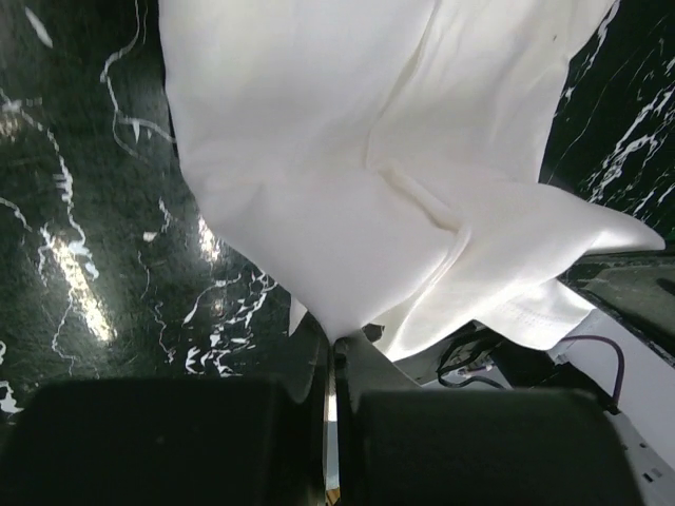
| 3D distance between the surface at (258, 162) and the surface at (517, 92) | 14.6 centimeters |
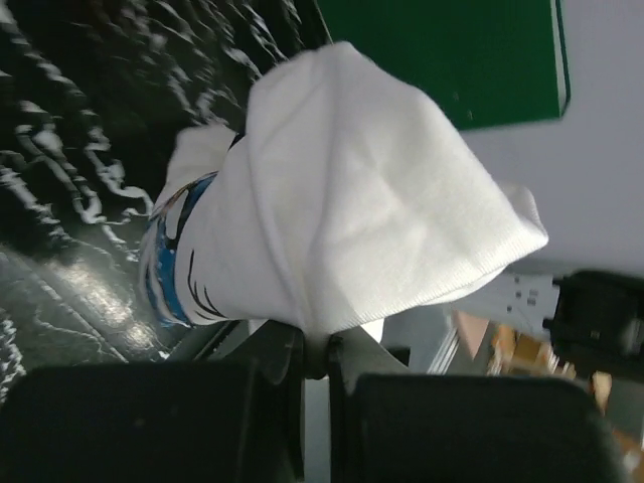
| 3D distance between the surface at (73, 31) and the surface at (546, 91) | 54.6 centimeters |
